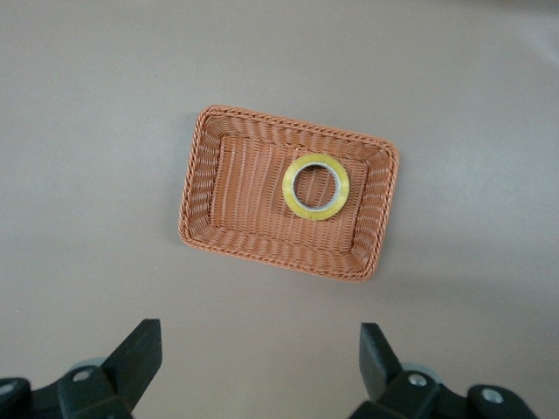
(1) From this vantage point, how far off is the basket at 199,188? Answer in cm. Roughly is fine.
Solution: 59 cm.
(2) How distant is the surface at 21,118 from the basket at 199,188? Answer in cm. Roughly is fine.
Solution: 37 cm.
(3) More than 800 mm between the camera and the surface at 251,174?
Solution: No.
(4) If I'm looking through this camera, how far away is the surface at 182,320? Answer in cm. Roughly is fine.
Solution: 65 cm.
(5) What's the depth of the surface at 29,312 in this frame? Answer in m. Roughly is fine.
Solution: 0.65 m.
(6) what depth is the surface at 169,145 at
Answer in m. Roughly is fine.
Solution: 0.62 m.
